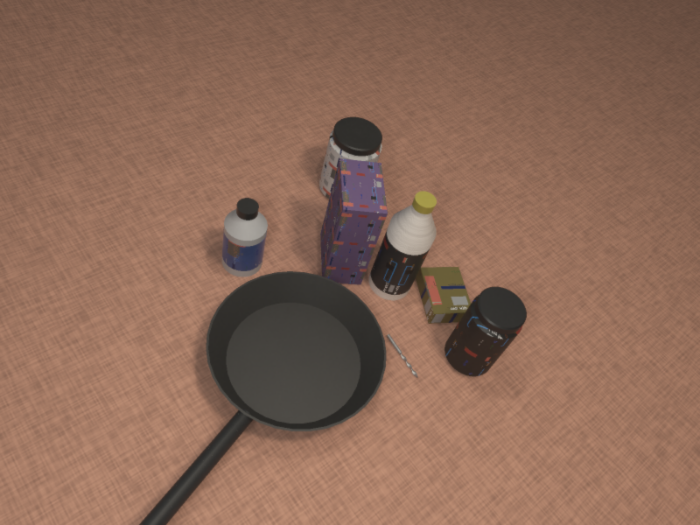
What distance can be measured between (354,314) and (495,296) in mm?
201

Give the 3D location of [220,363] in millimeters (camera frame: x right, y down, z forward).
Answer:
(-169, 132, 792)

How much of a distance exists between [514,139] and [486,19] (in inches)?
17.82

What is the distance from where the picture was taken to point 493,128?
125.2cm

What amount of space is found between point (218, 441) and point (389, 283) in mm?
342

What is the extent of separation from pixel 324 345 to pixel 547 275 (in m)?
0.423

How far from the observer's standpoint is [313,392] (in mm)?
809

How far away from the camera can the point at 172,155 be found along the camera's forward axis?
1.024 meters

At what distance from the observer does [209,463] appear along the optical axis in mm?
675

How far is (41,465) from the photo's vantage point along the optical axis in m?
0.692

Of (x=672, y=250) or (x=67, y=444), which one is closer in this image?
(x=67, y=444)

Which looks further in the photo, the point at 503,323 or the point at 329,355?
the point at 329,355

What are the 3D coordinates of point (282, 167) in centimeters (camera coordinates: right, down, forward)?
(-11.9, -16.6, 105.9)

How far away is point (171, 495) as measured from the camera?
2.086 ft

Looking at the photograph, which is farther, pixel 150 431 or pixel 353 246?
pixel 353 246

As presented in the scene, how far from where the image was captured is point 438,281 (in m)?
0.938

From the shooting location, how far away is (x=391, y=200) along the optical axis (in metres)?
1.064
